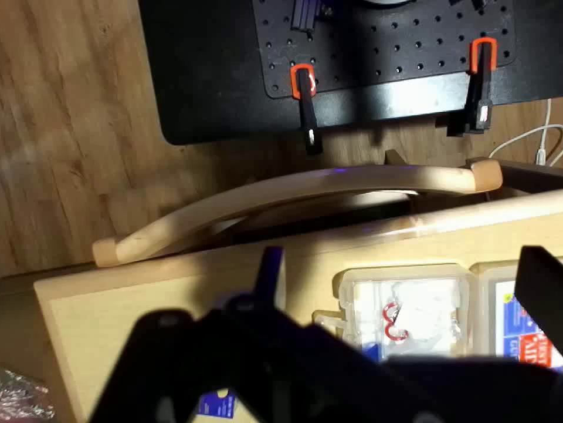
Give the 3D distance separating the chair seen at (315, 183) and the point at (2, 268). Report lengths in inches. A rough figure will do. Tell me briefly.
Roughly 56in in a straight line.

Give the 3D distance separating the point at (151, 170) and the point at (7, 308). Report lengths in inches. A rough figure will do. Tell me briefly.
Roughly 21in in a straight line.

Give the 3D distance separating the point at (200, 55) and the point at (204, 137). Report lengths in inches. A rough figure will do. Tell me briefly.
Roughly 4in in a straight line.

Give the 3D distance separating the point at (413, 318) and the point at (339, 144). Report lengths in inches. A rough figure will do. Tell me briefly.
Roughly 33in in a straight line.

